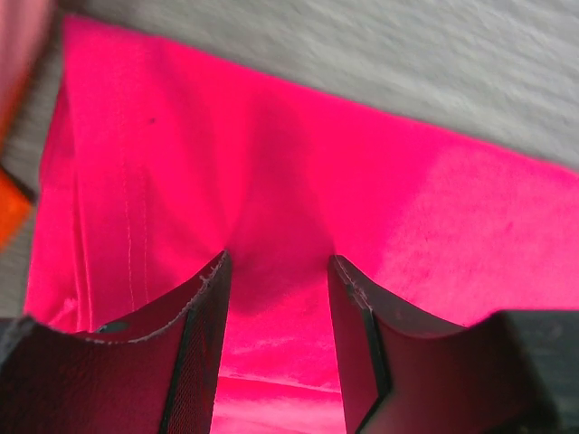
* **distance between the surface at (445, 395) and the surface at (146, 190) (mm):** 123
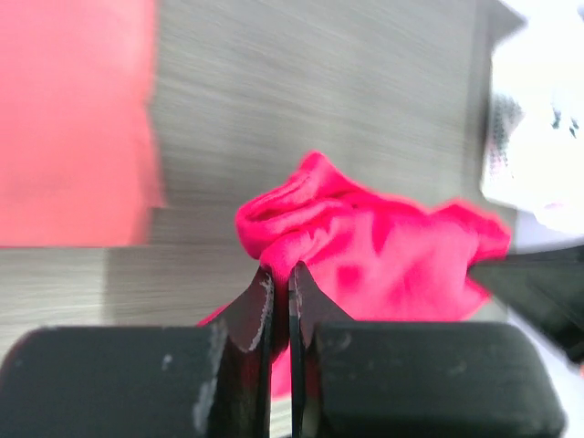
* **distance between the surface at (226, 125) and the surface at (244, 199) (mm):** 79
